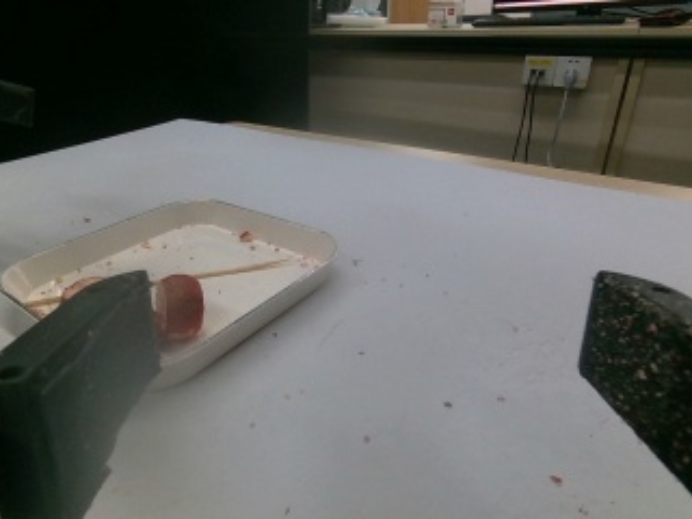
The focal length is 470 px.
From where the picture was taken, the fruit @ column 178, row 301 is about 0.21 metres away.
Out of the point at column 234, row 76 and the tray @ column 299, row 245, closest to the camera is the tray @ column 299, row 245.
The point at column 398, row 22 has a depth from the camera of 1.66 metres.
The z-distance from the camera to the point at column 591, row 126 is 1.35 metres.
